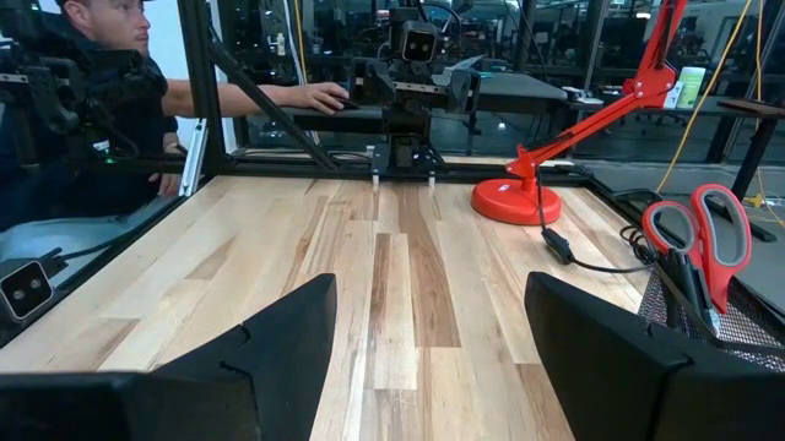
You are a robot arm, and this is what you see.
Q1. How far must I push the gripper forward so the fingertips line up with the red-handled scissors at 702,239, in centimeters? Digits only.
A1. 19.3

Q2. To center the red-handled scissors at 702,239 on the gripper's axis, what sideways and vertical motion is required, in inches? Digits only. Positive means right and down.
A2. (9.0, 2.7)

